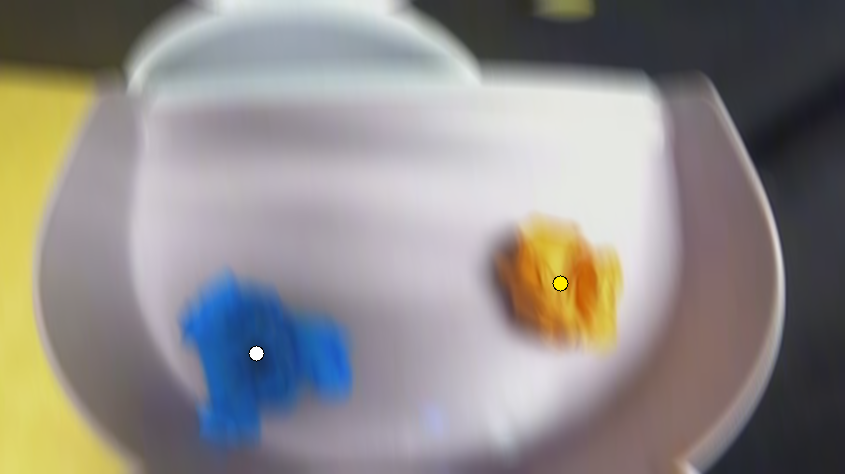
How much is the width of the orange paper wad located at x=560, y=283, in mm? 38 mm
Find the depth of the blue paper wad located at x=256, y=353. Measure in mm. 159 mm
